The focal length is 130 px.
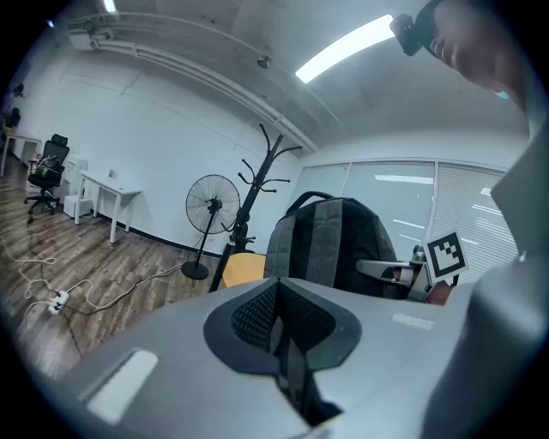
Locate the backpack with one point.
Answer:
(331,240)

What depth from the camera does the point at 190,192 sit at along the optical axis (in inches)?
56.59

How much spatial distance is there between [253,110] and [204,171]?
127.8 cm

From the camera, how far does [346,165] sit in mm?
1687

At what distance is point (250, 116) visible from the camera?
2.007m

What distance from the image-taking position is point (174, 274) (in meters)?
1.330

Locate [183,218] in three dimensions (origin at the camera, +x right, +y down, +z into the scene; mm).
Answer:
(-1512, 21, 1877)

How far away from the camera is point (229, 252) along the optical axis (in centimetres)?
72.4

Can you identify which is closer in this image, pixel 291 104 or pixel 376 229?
pixel 376 229

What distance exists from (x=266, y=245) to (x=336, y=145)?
2259 mm

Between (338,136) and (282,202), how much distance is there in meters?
1.613

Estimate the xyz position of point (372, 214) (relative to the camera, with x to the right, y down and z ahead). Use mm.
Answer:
(195, -4, 223)

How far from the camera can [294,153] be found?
2.626 metres

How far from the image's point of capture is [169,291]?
1.040 m

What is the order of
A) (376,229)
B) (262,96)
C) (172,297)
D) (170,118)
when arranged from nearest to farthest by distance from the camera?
(376,229)
(172,297)
(170,118)
(262,96)

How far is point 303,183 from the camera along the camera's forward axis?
2.351 metres

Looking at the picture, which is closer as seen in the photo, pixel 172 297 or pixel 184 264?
pixel 172 297

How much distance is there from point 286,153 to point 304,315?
284.1 cm

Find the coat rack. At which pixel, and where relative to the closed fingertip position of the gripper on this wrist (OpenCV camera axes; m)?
[249,196], offset (-0.159, -0.172, 0.637)
